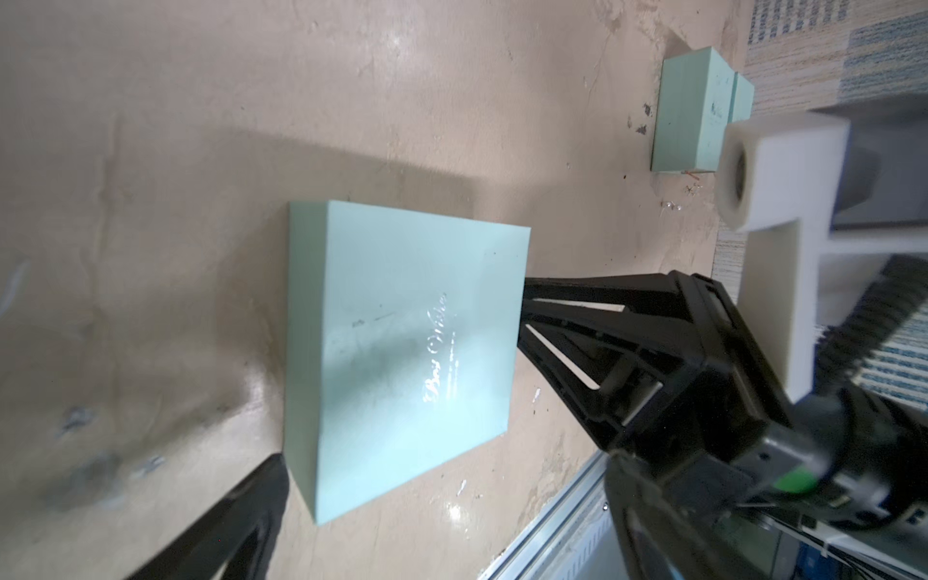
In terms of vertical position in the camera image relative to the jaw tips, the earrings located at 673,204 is further up.
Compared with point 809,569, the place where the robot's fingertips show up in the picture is higher.
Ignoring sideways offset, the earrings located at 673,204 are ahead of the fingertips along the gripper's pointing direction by 290 mm.
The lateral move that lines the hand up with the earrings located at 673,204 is 247 mm to the right.
